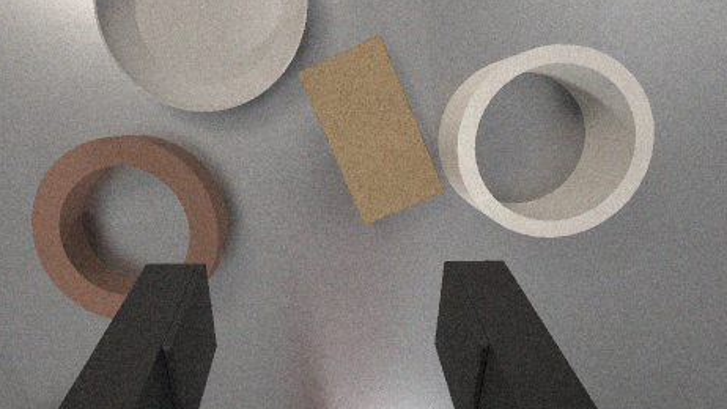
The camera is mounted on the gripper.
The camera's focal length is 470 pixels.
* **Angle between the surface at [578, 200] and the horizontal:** 90°
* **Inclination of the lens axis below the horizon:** 79°
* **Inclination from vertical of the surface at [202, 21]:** 90°
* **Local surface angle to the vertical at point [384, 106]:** 90°
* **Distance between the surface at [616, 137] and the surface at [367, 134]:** 12.7 cm
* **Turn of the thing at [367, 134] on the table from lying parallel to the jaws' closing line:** 67°
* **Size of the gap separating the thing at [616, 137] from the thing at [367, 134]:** 0.6 cm
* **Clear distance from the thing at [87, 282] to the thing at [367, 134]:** 7.3 cm
